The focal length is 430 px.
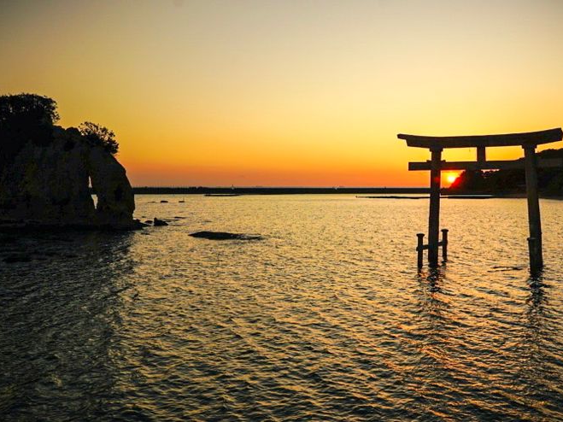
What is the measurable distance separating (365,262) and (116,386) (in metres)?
20.0

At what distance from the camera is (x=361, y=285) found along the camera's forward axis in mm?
20301

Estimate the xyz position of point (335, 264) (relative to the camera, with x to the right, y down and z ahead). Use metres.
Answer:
(3.39, 3.37, 26.90)

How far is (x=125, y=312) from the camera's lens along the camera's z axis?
1583 cm

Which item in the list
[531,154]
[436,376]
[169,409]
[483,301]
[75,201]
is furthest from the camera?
[75,201]

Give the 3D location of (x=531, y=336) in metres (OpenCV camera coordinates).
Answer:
(7.43, 3.72, 12.64)

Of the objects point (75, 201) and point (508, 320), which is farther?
point (75, 201)

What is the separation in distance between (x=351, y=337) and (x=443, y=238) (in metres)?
18.0

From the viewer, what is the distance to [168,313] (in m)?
15.6

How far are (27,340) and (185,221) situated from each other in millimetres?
51868

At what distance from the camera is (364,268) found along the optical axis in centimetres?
2515

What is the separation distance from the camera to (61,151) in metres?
50.3

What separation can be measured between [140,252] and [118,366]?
72.9ft

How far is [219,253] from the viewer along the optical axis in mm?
31595

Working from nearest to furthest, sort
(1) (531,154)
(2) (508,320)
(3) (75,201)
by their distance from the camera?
1. (2) (508,320)
2. (1) (531,154)
3. (3) (75,201)

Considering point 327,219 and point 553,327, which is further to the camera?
point 327,219

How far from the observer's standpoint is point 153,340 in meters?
12.7

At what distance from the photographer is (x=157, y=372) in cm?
1031

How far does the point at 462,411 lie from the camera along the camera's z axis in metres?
8.27

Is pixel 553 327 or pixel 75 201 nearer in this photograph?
pixel 553 327

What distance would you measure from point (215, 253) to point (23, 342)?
1939 cm

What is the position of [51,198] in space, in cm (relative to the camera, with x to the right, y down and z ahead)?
(-2605, -139, 4869)

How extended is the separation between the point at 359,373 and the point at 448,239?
3445cm
